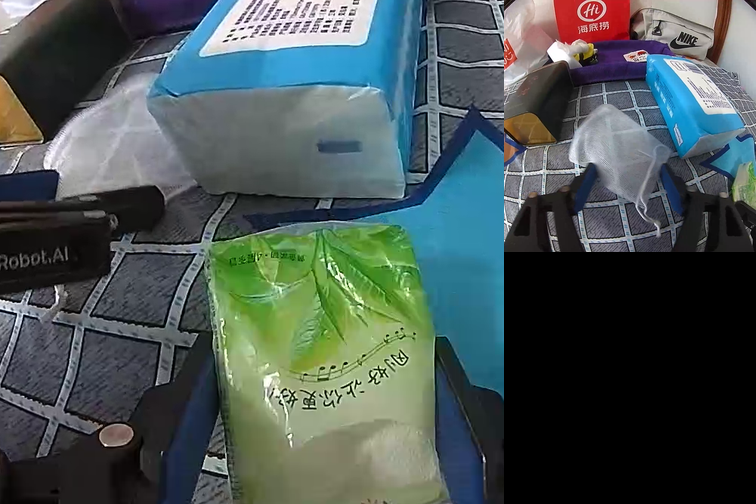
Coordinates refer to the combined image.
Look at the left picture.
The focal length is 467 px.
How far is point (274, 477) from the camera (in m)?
0.090
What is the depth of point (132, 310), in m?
0.163
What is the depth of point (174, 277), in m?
0.168
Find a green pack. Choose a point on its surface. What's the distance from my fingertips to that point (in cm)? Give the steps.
Where the fingertips would meet: at (327, 356), depth ≈ 12.9 cm
Green pack: at (322, 372), depth ≈ 10.1 cm
Ahead = object depth − fingertip depth = 10.1 − 12.9 = -2.8 cm
Right of the fingertips ≈ -0.1 cm
Down from the fingertips ≈ -0.4 cm
Total distance = √(ahead² + right² + down²) = √((-2.8)² + (-0.1)² + (-0.4)²) = 2.8 cm
